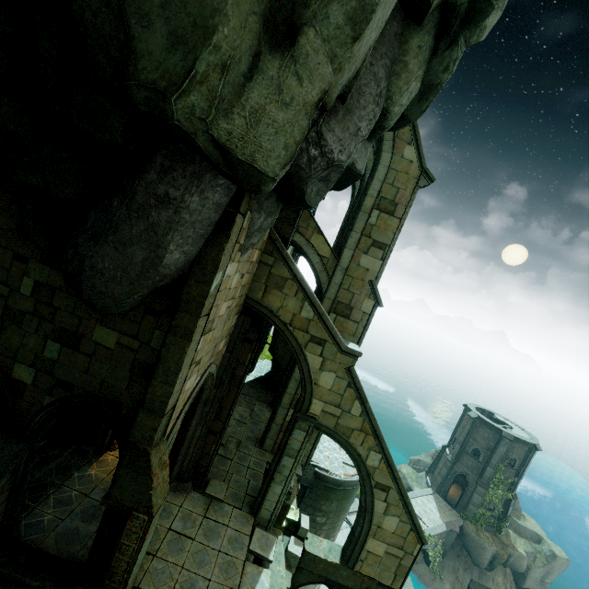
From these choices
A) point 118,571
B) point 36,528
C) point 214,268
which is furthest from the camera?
point 36,528

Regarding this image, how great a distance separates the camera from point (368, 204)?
1391 centimetres

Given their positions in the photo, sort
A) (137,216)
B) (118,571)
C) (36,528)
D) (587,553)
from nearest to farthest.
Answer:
(137,216) < (118,571) < (36,528) < (587,553)

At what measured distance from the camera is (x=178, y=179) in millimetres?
5148

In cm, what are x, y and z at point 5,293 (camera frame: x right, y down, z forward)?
(-660, -3, 673)

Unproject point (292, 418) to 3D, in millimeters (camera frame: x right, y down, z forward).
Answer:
(-85, 4564, 10859)

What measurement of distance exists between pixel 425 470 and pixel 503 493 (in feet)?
28.7

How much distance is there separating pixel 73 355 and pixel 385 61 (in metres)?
9.81

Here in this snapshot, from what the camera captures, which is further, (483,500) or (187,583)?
(483,500)

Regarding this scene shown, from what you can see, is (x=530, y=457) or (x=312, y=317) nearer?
(x=312, y=317)

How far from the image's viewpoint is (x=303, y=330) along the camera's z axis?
34.2 feet

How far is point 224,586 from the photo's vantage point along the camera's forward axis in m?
8.64

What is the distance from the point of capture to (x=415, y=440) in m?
76.3

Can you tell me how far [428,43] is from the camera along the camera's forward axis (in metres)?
7.08

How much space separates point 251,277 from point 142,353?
4.45 meters

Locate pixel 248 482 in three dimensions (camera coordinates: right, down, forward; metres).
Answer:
(-1.97, 8.13, 12.72)

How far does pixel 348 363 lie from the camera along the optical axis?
10453 mm

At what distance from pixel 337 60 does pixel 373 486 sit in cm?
1268

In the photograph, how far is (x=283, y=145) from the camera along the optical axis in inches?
199

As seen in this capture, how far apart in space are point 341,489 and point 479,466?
2301 centimetres

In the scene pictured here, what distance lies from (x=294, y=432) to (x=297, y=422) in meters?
0.39

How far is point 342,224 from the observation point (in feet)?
74.1

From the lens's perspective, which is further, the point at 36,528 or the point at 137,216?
the point at 36,528
